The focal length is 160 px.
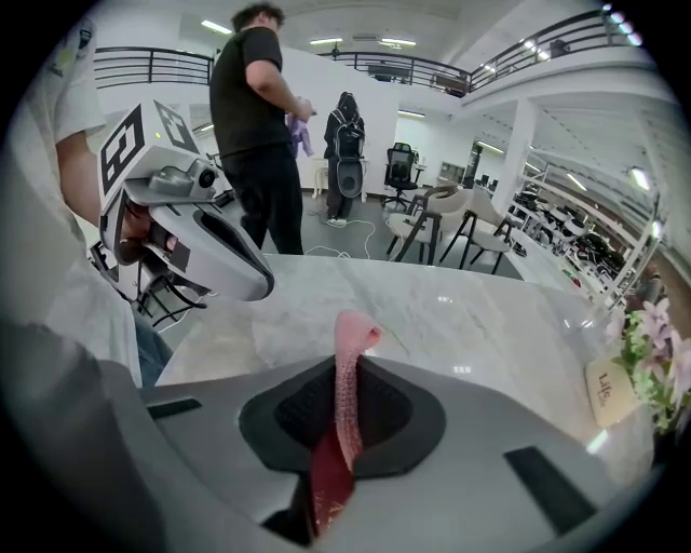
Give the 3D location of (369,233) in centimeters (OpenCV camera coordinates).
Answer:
(26.1, -51.0, 195.9)

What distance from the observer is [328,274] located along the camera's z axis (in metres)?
0.246

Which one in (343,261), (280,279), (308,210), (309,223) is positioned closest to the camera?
(280,279)

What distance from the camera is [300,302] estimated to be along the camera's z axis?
202 millimetres

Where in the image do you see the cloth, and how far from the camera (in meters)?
[348,373], 0.088 meters

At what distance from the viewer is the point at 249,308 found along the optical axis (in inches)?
7.44

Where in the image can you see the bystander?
[254, 119]

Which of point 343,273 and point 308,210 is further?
point 308,210

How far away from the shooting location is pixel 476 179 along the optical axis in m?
3.516

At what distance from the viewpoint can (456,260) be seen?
1.643 m

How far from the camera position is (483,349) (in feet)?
0.515

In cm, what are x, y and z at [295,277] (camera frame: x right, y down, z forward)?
(-8.0, 0.3, 23.8)

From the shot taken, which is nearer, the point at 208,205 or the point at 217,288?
the point at 217,288

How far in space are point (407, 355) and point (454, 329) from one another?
7.7 centimetres

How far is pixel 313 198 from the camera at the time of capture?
294.3 cm

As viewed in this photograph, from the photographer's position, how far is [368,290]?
22.6 centimetres

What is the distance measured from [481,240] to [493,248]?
0.134 metres

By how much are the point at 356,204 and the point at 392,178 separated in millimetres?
866

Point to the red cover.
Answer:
[324,486]

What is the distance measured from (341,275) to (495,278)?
0.305m
